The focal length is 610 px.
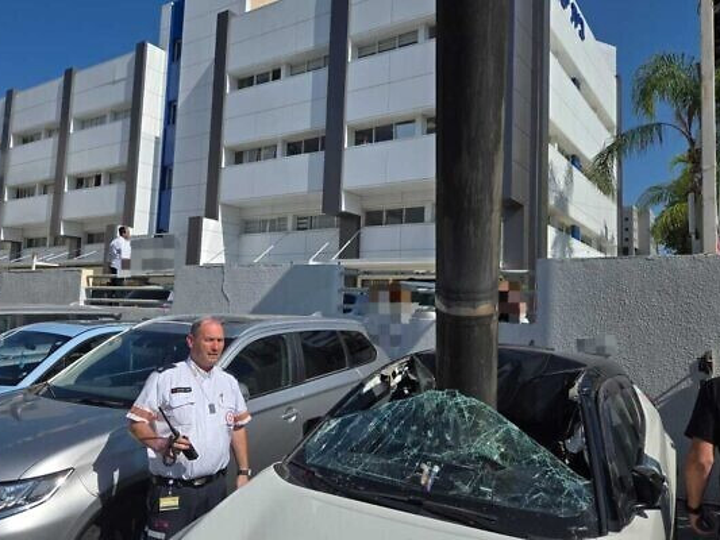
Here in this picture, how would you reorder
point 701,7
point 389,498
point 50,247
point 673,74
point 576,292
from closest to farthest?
1. point 389,498
2. point 576,292
3. point 701,7
4. point 673,74
5. point 50,247

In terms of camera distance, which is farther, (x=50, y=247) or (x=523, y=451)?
(x=50, y=247)

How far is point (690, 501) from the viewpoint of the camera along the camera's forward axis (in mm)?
3009

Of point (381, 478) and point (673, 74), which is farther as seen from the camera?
point (673, 74)

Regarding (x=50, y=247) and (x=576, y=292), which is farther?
(x=50, y=247)

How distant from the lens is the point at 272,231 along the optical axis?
2632cm

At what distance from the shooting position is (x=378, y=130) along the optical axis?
906 inches

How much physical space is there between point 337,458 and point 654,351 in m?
4.30

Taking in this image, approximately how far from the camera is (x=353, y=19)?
23.2 meters

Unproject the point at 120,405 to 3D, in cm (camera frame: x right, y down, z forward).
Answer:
(-150, 85, 381)

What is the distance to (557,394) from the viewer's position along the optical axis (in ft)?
12.1

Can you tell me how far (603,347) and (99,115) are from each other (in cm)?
3241

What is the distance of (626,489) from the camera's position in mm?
2547

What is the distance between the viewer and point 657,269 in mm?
6004

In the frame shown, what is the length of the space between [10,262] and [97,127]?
391 inches

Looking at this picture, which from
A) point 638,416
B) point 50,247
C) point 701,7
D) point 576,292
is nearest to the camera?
point 638,416

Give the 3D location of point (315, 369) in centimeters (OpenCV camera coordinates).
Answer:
(-36, 80, 493)

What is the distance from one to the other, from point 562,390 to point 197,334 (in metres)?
2.14

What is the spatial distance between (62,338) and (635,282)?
5.65 meters

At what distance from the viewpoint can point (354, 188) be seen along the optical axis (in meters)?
22.6

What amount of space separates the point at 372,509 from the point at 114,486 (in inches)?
61.8

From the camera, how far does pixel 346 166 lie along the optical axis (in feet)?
74.5

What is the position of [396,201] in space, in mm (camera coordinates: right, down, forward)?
(1364, -2564, 23050)
